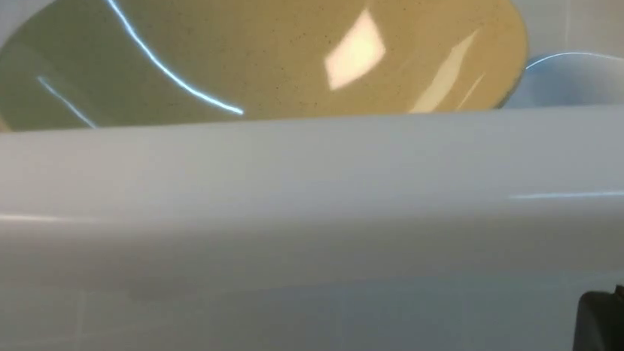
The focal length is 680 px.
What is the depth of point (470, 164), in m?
0.131
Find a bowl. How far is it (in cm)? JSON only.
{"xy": [292, 28], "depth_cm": 38.6}
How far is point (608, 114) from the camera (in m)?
0.140
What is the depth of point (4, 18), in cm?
29.4
